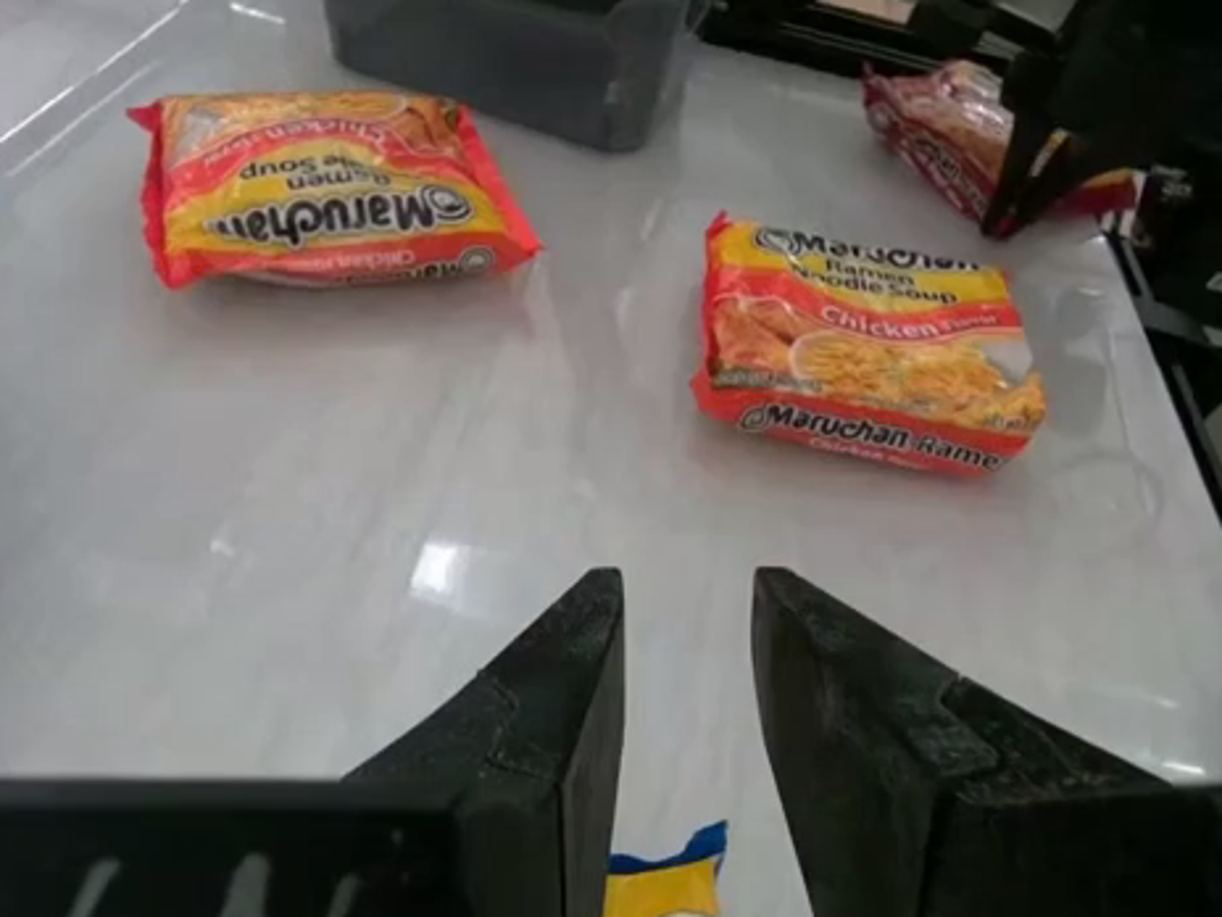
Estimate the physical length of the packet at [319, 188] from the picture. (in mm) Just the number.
138
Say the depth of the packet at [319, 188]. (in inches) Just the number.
12.2
